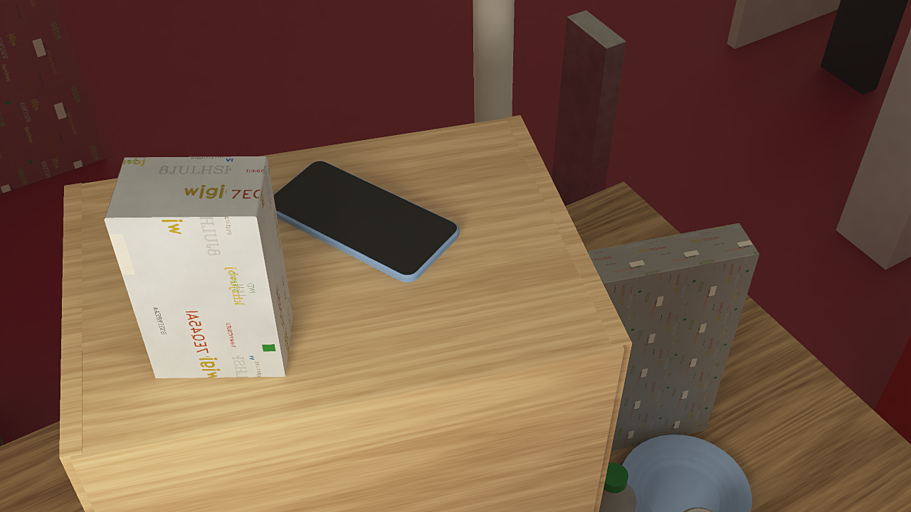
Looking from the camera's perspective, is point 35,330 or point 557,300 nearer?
point 557,300

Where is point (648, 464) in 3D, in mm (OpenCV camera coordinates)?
(242, 262, 1293)

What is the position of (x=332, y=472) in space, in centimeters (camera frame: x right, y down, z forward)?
(-9.5, 16.7, 79.3)

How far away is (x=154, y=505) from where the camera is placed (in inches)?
30.11

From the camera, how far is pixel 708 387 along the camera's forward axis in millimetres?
1270

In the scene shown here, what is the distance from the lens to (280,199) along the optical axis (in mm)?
880

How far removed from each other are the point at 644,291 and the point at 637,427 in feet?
0.848

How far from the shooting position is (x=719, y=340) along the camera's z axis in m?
1.204

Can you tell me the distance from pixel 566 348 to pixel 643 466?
0.569 meters

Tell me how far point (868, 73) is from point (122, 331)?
118.58 inches

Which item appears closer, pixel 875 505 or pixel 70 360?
pixel 70 360

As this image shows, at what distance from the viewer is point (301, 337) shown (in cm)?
78.3

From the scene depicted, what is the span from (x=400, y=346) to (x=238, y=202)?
7.42 inches

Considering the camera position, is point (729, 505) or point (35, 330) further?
point (35, 330)

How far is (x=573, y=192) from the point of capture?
290.0cm

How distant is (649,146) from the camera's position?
10.315ft

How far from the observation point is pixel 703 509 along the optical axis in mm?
1107
